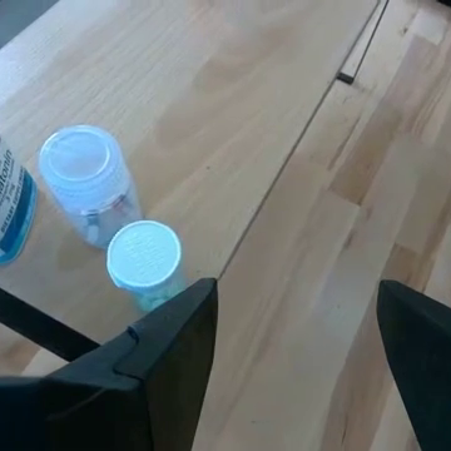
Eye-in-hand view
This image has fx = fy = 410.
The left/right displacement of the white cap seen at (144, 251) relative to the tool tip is 55 mm left.
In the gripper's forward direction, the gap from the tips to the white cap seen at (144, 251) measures 39 mm.
